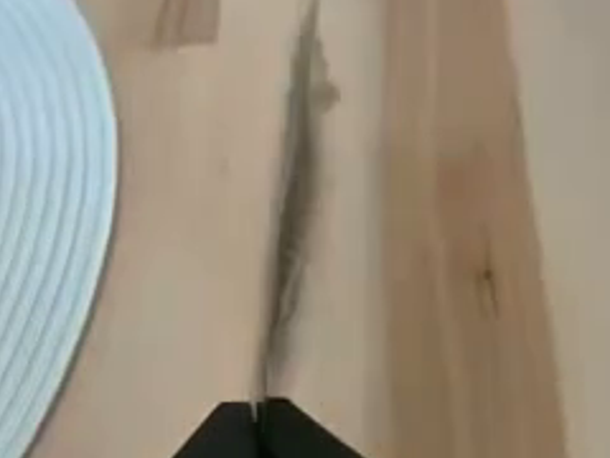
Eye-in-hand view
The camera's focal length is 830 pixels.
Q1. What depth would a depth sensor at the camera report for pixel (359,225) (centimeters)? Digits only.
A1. 22.6

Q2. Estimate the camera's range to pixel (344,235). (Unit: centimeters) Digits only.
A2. 22.5

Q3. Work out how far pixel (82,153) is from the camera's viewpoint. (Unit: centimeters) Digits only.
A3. 25.2

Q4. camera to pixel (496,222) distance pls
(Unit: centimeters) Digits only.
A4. 22.2

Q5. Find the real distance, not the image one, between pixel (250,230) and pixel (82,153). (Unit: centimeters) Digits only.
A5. 6.3

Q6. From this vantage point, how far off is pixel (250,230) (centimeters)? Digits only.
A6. 22.9

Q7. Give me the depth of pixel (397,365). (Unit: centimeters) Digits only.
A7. 20.2

